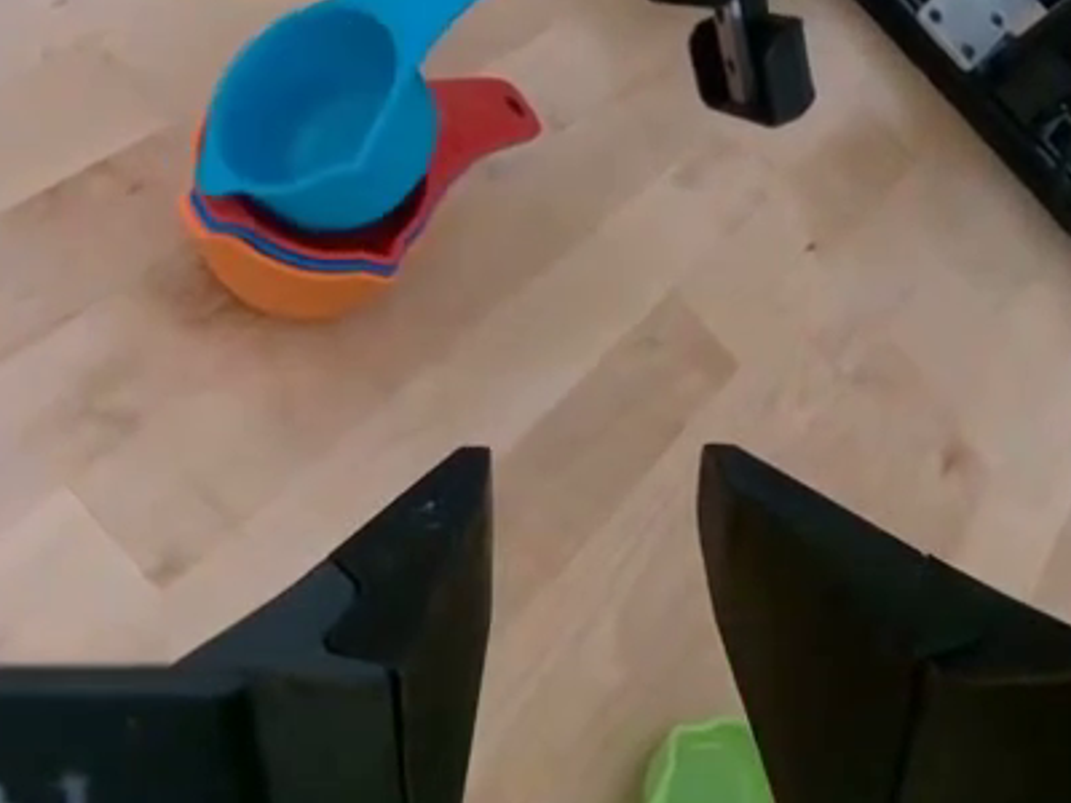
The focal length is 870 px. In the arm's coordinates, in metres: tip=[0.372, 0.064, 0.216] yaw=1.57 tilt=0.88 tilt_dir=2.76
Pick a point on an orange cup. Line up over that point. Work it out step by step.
Orange cup: pixel (277, 277)
Where the gripper would land: (283, 656)
Error right in the picture ≈ -0.023 m
Error up in the picture ≈ 0.116 m
Picture right, in the arm's axes = (cos(yaw), sin(yaw)) = (cos(1.57), sin(1.57)) = (0.001, 1.000)
Picture up, in the arm's axes = (-sin(yaw), cos(yaw)) = (-1.000, 0.001)
Move = error right · picture right + error up · picture up = -0.023 · (0.001, 1.000) + 0.116 · (-1.000, 0.001) = (-0.116, -0.023) m
New position = tip + move = (0.372, 0.064) + (-0.116, -0.023) = (0.256, 0.041) m
Length of the move = √((-0.116)² + (-0.023)²) = 0.118 m
Lined up to begin with (within 0.02 m)? 0.118 ≥ 0.02, so no
